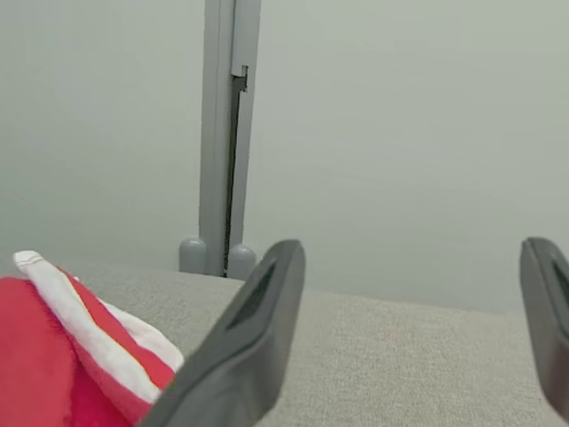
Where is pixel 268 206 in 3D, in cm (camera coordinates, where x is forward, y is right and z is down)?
(80.3, -2.1, -0.9)

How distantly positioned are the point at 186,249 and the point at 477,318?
48.8 cm

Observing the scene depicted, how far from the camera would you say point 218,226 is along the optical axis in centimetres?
82.8

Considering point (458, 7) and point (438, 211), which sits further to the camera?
point (438, 211)

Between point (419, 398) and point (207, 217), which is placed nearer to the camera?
point (419, 398)

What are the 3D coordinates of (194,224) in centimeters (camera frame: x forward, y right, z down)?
(83.0, -12.7, 1.5)

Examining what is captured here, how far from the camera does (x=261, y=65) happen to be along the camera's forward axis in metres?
0.718

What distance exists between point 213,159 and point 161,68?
13.8 centimetres

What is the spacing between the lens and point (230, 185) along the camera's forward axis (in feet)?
2.668

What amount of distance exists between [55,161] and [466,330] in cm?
61.8

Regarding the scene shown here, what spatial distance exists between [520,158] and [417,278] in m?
0.242

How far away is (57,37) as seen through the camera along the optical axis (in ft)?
2.435

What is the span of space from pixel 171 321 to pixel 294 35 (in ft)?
1.378

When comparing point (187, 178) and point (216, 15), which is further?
point (187, 178)

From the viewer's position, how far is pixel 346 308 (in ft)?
1.546

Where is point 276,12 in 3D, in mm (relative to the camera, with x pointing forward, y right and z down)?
(686, -12, -257)

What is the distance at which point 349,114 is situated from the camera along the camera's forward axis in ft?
2.383

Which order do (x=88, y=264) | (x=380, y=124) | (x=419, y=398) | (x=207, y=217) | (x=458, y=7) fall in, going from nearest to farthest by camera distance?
1. (x=419, y=398)
2. (x=88, y=264)
3. (x=458, y=7)
4. (x=380, y=124)
5. (x=207, y=217)

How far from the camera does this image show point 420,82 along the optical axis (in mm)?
692

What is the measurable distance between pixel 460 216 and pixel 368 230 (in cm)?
13.8

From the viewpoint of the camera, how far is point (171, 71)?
0.740 meters

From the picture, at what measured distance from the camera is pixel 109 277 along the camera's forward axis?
489 millimetres

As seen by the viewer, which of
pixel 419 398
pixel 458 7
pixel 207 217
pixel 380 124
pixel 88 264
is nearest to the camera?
pixel 419 398
